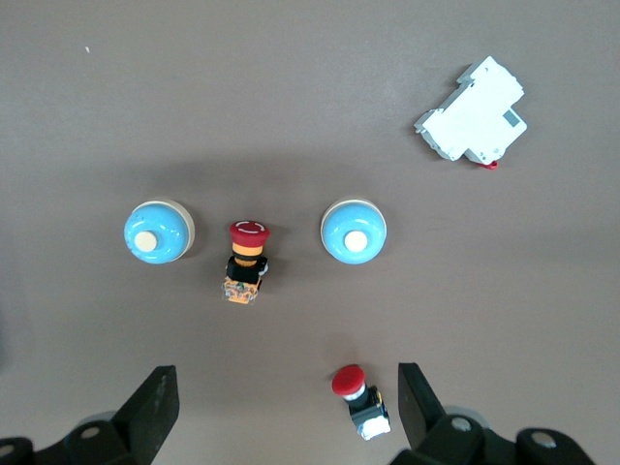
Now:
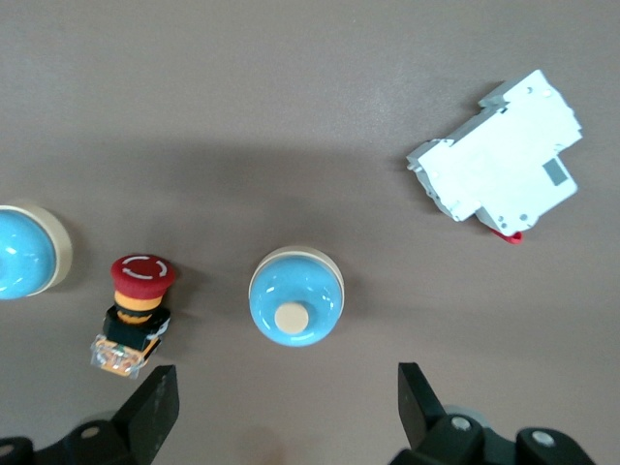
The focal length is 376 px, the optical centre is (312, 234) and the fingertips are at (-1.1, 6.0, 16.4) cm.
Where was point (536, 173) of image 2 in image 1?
[498, 121]
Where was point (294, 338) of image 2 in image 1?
[358, 255]
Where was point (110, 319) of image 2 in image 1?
[232, 265]
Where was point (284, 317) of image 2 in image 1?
[350, 241]
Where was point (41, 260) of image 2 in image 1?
[180, 233]
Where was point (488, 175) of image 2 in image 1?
[469, 127]
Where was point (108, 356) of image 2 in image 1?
[232, 291]
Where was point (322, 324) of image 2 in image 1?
[376, 242]
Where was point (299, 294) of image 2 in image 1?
[358, 226]
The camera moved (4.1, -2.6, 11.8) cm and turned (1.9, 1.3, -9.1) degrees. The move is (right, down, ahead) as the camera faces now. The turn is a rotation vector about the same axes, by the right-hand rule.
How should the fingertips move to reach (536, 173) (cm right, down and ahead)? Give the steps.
Same point in image 1: (498, 121)
Lens distortion: small
Without the rotation = (498, 121) rotated by (-1.9, -1.3, 9.1) degrees = (500, 165)
Parallax in x = 500 − 536 = -36 px
Pixels from centre = 500 − 312 = 188 px
Depth = (focal length × move right − pixels from centre × move ahead) / parallax = (376 × 4.1 − 188 × 11.8) / (-36) = (1541.6 − 2218.4) / (-36) = -676.8 / (-36) = 18.8 cm
Right of the camera = (x − centre x) × depth / focal length = (536 − 312) × 18.8 / 376 = 11.2 cm
Down from the camera = (y − centre y) × depth / focal length = (173 − 234) × 18.8 / 376 = -3.0 cm
Offset = (right, down, depth) − fingertips = (11.2, -3.0, 18.8) − (-1.1, 6.0, 16.4) = (12.3, -9.0, 2.4) cm
Between the fingers? no
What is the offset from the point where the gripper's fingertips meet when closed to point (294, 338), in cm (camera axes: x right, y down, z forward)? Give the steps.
Same point in image 1: (358, 255)
Lens distortion: small
Without the rotation = (358, 255) rotated by (-1.9, -1.3, 9.1) degrees = (345, 274)
Parallax in y = 274 − 338 = -64 px
Pixels from centre = 274 − 234 = 40 px
Depth = (focal length × move down − pixels from centre × move ahead) / parallax = (376 × (-2.6) − 40 × 11.8) / (-64) = (-977.6 − 472) / (-64) = -1449.6 / (-64) = 22.6 cm
Right of the camera = (x − centre x) × depth / focal length = (294 − 312) × 22.6 / 376 = -1.1 cm
Down from the camera = (y − centre y) × depth / focal length = (338 − 234) × 22.6 / 376 = 6.3 cm
Offset = (right, down, depth) − fingertips = (-1.1, 6.3, 22.6) − (-1.1, 6.0, 16.4) = (0.0, 0.3, 6.2) cm
Between the fingers? no
